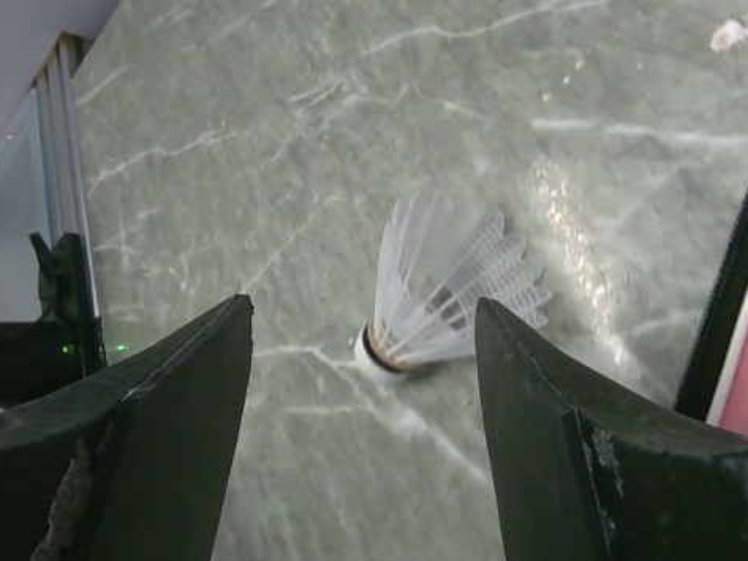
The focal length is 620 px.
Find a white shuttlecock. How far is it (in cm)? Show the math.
Location: (443, 285)
Edges: (444, 361), (479, 210)
Apparent span = √((479 − 444)² + (361 − 210)²) = 155 px
True span ≈ 6.0 cm
Distance = focal length × true span ÷ apparent span = 620 × 6.0 ÷ 155 = 24.0 cm
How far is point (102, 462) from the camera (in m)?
0.073
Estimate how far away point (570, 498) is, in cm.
7.2
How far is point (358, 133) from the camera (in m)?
0.295
